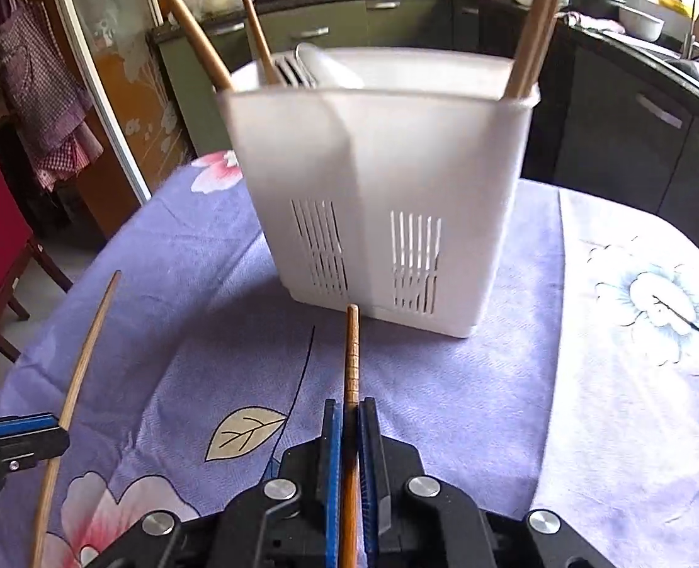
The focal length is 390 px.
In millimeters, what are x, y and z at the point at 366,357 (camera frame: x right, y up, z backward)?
(11, -46, -241)

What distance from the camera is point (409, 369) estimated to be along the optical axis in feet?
0.761

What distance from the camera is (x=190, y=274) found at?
0.313 meters

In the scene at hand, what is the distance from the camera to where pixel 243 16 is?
4.278 ft

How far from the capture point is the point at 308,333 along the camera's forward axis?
0.847 feet

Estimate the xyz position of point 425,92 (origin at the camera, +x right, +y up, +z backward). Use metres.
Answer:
(0.028, 0.071, -0.130)

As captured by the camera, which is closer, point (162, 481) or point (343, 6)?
point (162, 481)

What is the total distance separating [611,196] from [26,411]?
1114 mm

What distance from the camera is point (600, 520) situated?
0.150 metres

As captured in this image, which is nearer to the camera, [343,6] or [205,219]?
[205,219]

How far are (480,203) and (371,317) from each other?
4.80 inches

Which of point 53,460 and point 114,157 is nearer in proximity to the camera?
point 53,460

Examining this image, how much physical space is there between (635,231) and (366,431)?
0.347 m

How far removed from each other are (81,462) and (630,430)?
1.203 feet

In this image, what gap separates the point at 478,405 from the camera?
21.0 cm

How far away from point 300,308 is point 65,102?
1.217 meters

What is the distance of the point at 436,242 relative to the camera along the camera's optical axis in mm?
186

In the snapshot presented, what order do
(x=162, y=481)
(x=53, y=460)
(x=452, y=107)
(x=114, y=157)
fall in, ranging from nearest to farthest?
(x=452, y=107), (x=53, y=460), (x=162, y=481), (x=114, y=157)

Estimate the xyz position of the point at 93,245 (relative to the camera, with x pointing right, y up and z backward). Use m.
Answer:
(-1.293, 0.227, -1.657)

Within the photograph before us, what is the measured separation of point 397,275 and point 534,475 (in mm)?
138

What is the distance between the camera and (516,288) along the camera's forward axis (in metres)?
0.266

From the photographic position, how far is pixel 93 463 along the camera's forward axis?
0.202 metres

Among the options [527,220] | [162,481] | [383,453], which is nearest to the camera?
[383,453]
